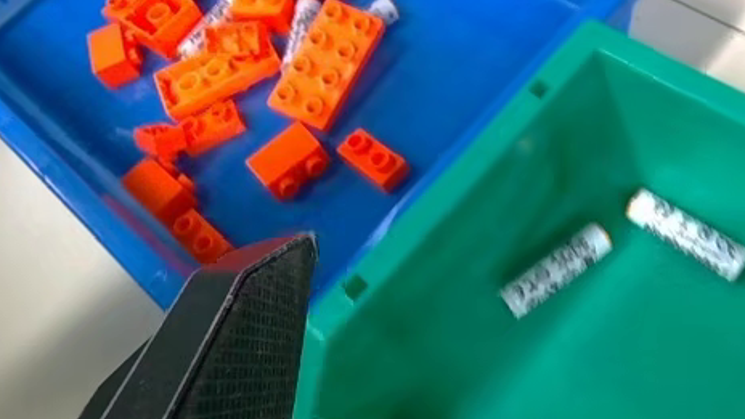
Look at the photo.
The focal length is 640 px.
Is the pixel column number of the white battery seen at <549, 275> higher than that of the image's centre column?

yes

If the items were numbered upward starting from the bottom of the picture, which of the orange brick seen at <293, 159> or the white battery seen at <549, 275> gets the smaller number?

the white battery

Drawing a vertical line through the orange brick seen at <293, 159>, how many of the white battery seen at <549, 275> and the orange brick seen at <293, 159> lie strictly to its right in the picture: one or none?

one

